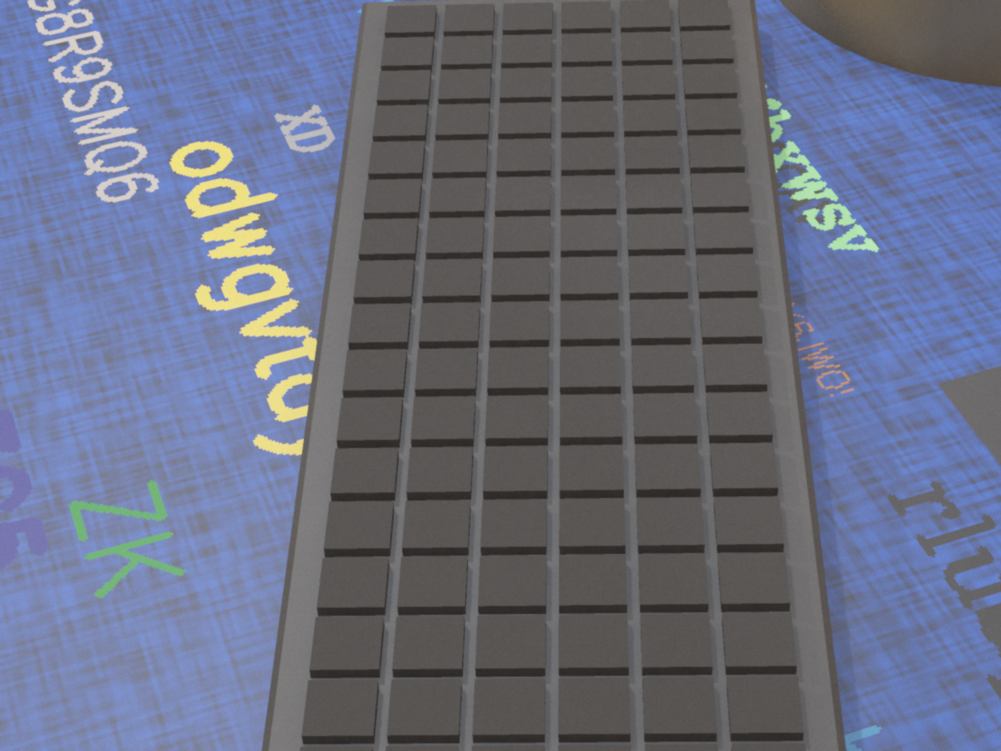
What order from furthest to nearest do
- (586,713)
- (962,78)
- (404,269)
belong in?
(962,78) → (404,269) → (586,713)

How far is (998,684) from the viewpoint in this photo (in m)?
0.494

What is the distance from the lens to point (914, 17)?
0.668 meters

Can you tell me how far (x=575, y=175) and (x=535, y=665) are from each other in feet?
0.622

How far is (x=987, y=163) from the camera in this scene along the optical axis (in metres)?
0.645

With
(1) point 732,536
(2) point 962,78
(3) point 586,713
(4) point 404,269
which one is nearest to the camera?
(3) point 586,713

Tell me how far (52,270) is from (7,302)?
0.018 meters

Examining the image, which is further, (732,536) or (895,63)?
(895,63)

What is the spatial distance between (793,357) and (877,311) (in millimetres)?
45

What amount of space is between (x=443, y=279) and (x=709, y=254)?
0.075 meters

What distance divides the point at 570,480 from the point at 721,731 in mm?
84

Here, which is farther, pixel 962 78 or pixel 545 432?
pixel 962 78

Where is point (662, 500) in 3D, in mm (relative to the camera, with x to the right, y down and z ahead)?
(40, 31, 520)

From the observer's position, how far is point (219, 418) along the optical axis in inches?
22.59

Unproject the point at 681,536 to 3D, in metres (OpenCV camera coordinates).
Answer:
(0.044, 0.039, 0.511)

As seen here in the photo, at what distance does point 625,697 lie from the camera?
1.556 feet

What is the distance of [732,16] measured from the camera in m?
0.686

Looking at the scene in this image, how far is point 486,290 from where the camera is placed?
1.927ft

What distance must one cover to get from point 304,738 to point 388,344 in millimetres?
133

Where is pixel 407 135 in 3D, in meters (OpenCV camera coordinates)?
(-0.028, -0.072, 0.639)

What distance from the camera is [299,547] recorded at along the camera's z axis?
0.517m

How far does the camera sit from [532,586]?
19.70 inches

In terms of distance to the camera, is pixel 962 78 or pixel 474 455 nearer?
pixel 474 455
